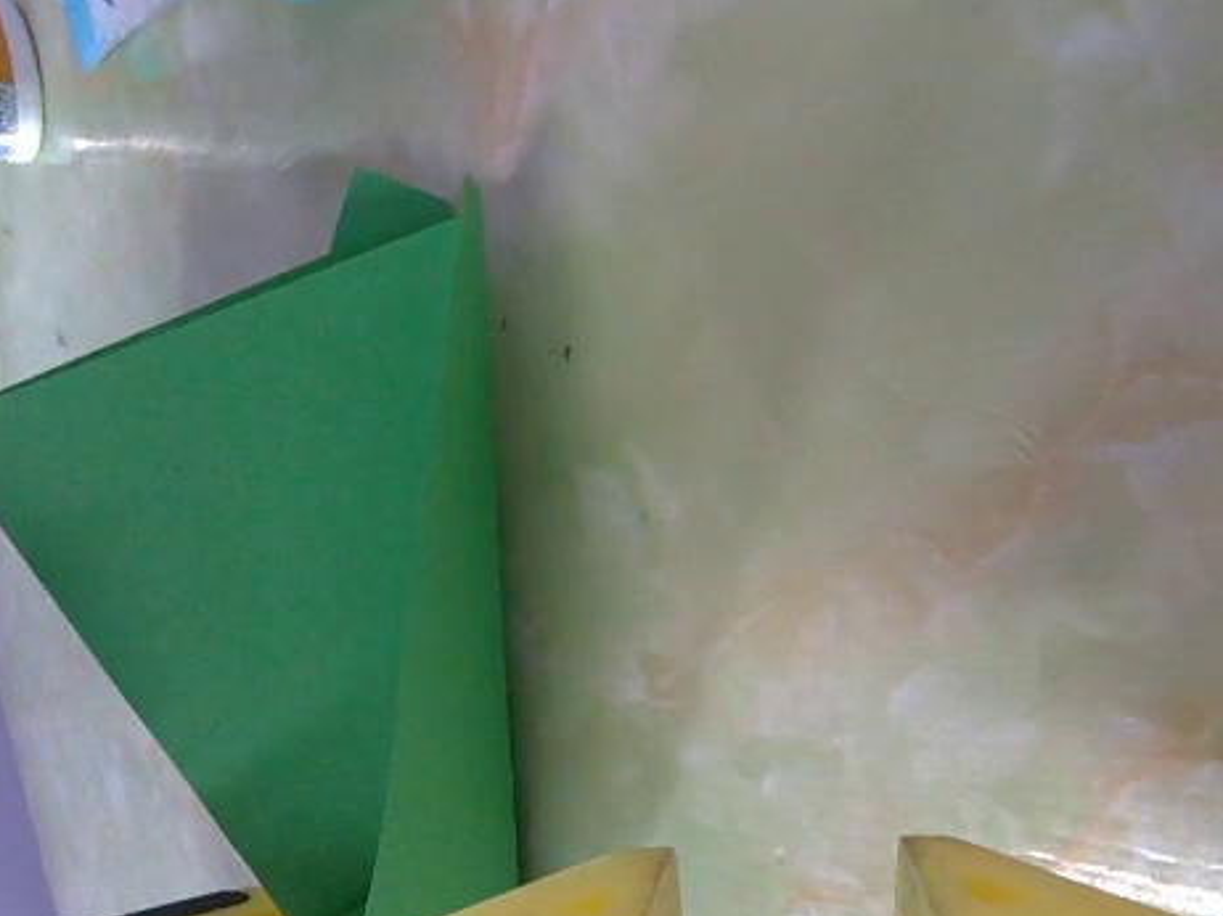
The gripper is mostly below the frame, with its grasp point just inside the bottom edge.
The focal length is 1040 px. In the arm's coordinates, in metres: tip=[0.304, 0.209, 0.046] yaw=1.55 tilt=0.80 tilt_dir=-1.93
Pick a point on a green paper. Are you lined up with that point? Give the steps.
Green paper: at (244, 491)
Spot straight below the gripper: (994, 763)
Offset right in the image ≈ -0.117 m
Offset up in the image ≈ 0.023 m
Image right, in the arm's axes = (cos(yaw), sin(yaw)) = (cos(1.55), sin(1.55)) = (0.021, 1.000)
Image up, in the arm's axes = (-sin(yaw), cos(yaw)) = (-1.000, 0.021)
Move = offset right × image right + offset up × image up = -0.117 × (0.021, 1.000) + 0.023 × (-1.000, 0.021) = (-0.025, -0.117) m
Target = tip + move = (0.304, 0.209) + (-0.025, -0.117) = (0.279, 0.092) m
Length of the move = √((-0.025)² + (-0.117)²) = 0.120 m
Lined up (within 0.02 m)? 0.120 ≥ 0.02, so no
